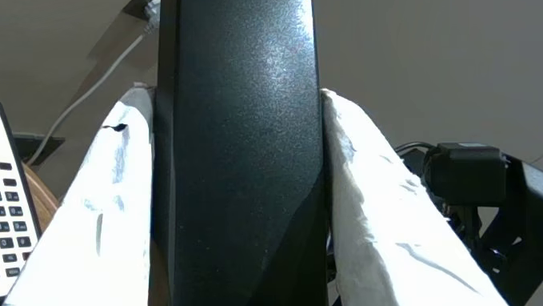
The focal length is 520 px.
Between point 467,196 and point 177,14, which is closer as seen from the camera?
point 177,14

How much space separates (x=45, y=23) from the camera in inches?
25.13

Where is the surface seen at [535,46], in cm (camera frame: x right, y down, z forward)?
(38.5, -15.9, 83.2)

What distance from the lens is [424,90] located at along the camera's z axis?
88.8cm

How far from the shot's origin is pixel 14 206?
17.99 inches

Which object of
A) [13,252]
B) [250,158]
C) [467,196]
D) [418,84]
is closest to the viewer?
[250,158]

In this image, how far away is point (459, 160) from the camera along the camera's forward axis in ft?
0.979

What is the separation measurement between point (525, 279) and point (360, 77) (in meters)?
0.666

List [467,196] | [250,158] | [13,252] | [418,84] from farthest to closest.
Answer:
[418,84]
[13,252]
[467,196]
[250,158]

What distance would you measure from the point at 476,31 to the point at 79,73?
0.631 metres

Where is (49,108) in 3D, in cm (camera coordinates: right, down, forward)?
(-36.9, -7.4, 81.6)

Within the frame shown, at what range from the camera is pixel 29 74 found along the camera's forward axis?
707mm

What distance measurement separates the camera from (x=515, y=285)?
0.301 meters

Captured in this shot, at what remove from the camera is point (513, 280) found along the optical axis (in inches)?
11.80

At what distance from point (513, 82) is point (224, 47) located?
0.821 metres

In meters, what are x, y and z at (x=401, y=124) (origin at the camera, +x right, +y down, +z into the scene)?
(0.208, -0.048, 0.895)

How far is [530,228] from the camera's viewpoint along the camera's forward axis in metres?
0.298

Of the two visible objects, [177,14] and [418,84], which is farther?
[418,84]

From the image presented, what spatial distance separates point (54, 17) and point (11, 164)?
25.1cm

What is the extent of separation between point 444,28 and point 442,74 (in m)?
0.078

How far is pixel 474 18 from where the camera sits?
2.860 feet
